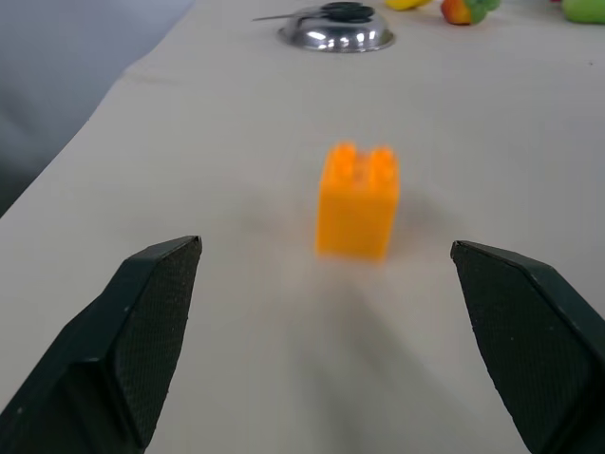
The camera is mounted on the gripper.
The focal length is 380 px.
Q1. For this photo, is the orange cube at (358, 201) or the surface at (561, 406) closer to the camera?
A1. Looks like the surface at (561, 406).

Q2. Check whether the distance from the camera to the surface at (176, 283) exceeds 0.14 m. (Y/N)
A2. N

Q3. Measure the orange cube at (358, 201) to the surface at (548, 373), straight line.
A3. About 0.104 m apart.

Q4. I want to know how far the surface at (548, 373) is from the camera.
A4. It's 0.065 m away.

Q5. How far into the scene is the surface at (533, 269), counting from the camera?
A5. 0.074 m or so.

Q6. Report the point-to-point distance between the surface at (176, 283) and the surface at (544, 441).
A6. roughly 0.077 m

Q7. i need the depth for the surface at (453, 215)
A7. Around 0.195 m.

